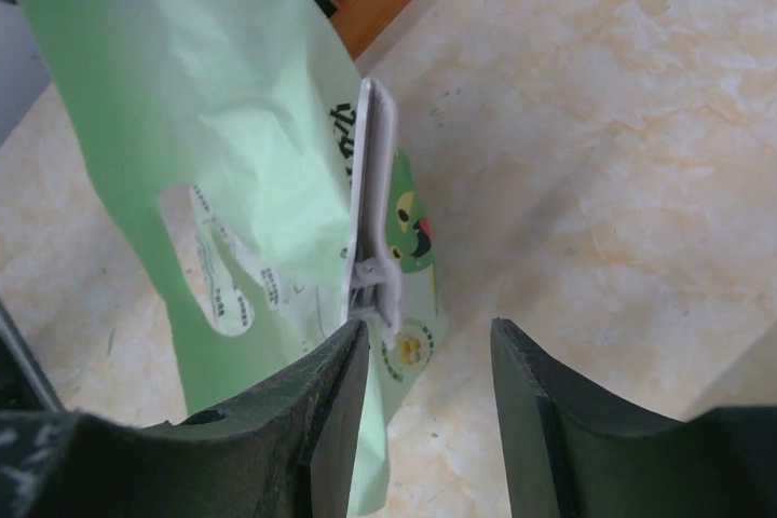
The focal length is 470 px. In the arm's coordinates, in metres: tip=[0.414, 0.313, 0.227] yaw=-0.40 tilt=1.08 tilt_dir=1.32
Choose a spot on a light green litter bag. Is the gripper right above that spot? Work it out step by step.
Light green litter bag: pixel (207, 85)
Going straight down, the gripper lands at: (510, 340)
Offset right in the picture ≈ -0.112 m
Offset up in the picture ≈ 0.109 m
Picture right, in the arm's axes = (cos(yaw), sin(yaw)) = (cos(-0.40), sin(-0.40)) = (0.921, -0.389)
Picture up, in the arm's axes = (-sin(yaw), cos(yaw)) = (0.389, 0.921)
Move = offset right × picture right + offset up × picture up = -0.112 × (0.921, -0.389) + 0.109 × (0.389, 0.921) = (-0.061, 0.144) m
Target = tip + move = (0.414, 0.313) + (-0.061, 0.144) = (0.353, 0.457) m
Length of the move = √((-0.061)² + 0.144²) = 0.156 m
Lined up (within 0.02 m)? 0.156 ≥ 0.02, so no
